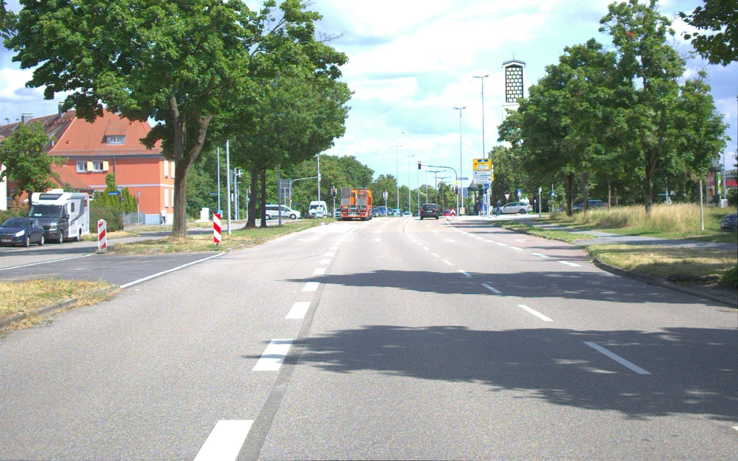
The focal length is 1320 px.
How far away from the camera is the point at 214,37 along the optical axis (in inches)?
1850

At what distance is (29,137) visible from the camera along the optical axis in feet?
253

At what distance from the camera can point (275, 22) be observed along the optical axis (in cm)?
5191

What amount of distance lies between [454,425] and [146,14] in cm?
4039

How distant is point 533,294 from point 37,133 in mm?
58451

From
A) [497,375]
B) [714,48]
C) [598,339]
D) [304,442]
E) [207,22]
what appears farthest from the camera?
[207,22]

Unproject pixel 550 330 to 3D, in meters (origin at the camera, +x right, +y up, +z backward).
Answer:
(2.44, -1.38, -17.47)

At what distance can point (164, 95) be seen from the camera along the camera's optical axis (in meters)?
53.1

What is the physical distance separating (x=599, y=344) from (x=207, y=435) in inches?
297

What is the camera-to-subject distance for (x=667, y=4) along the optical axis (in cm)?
7519

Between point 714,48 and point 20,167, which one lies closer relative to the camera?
point 714,48

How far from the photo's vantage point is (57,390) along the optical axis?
11.6 meters

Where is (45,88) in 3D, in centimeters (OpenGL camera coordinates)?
(-1240, 528, -5081)

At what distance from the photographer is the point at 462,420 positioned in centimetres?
991

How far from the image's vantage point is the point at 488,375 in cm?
1258

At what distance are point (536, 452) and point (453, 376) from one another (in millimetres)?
3904

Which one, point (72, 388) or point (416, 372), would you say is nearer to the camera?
point (72, 388)

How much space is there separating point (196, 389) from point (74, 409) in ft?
4.85

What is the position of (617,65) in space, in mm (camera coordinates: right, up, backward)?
(14593, 9308, -76741)

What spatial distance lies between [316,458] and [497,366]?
5.26 metres

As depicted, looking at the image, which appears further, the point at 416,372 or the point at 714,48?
the point at 714,48

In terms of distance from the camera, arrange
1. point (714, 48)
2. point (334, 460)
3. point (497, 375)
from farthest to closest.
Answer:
1. point (714, 48)
2. point (497, 375)
3. point (334, 460)

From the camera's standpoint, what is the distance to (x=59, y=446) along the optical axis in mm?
8821
